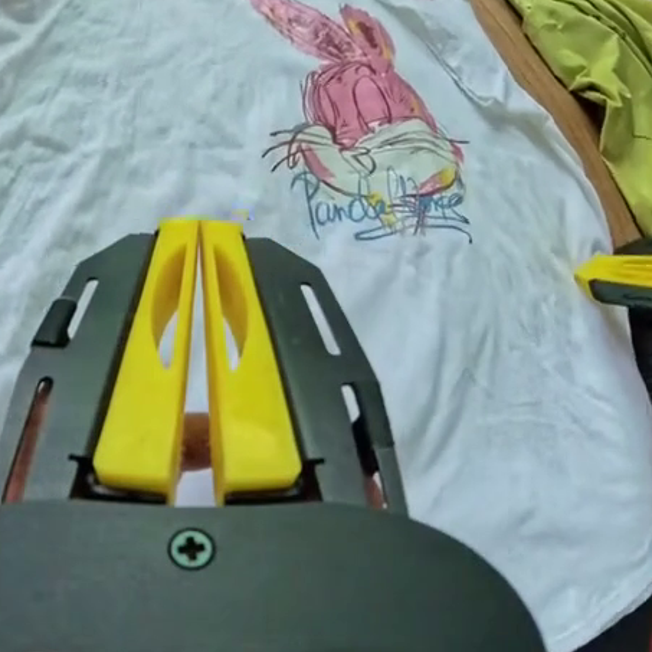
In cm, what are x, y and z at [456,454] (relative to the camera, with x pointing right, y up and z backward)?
(9.9, -9.5, -30.0)

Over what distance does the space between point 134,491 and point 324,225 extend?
251mm

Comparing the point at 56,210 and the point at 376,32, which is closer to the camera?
the point at 56,210

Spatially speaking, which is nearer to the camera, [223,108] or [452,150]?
[223,108]

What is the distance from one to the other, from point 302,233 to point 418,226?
0.099 metres

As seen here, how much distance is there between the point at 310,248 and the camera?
0.918 feet

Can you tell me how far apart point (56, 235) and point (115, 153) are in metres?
0.074

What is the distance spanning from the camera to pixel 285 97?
0.308m

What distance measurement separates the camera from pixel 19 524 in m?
0.044

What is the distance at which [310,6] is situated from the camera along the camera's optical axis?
0.358 m

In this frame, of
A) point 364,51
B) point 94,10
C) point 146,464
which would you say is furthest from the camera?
point 364,51

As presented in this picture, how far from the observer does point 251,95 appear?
29.4cm

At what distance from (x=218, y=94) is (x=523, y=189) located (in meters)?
0.324

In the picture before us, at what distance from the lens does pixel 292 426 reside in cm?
7.7

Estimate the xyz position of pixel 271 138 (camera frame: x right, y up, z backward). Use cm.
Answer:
(-3.7, 14.2, -29.0)

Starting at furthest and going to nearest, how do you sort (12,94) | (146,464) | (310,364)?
(12,94) > (310,364) > (146,464)

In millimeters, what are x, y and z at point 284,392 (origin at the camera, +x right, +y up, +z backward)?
(-8, -13, -82)

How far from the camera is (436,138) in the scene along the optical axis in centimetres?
36.3

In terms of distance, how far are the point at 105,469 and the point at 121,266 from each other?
52 millimetres

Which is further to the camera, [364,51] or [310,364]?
[364,51]

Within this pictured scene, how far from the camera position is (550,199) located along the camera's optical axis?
1.377 ft

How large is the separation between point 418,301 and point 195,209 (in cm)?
17.1

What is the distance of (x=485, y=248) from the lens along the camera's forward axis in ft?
1.134
